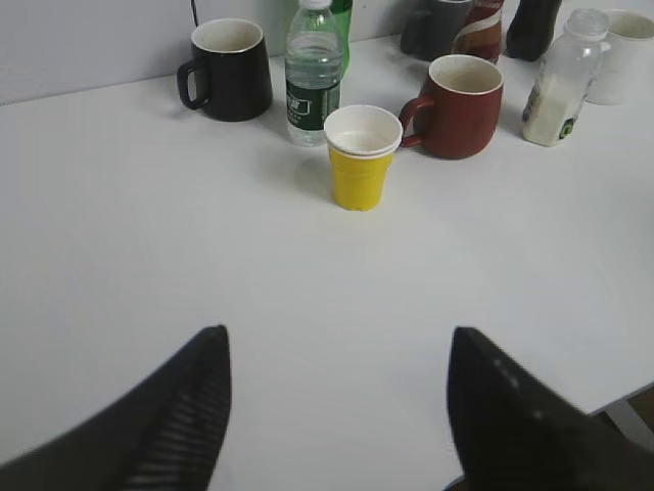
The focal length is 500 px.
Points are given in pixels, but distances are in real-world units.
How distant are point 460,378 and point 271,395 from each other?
27.5cm

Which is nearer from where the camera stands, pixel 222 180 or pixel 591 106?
pixel 222 180

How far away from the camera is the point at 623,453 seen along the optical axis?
70 mm

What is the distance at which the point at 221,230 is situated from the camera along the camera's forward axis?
469 millimetres

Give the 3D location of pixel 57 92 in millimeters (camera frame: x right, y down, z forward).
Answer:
(-324, -164, 611)

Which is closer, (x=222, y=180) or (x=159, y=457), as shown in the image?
(x=159, y=457)

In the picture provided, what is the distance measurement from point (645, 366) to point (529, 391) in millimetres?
369

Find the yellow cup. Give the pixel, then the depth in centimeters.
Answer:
(360,158), 43.4 centimeters

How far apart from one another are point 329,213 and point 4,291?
0.284m

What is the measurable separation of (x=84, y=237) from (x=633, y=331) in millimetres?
472

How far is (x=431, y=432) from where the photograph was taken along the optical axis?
345 millimetres

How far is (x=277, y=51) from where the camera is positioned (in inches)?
27.40

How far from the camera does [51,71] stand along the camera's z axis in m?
0.591

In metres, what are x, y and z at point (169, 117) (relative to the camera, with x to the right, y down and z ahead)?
(-0.185, -0.130, 0.591)

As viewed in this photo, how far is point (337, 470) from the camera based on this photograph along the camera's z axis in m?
0.326

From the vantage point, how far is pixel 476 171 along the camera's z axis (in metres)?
0.539

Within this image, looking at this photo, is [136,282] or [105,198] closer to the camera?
[136,282]

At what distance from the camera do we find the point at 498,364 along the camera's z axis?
0.095 metres
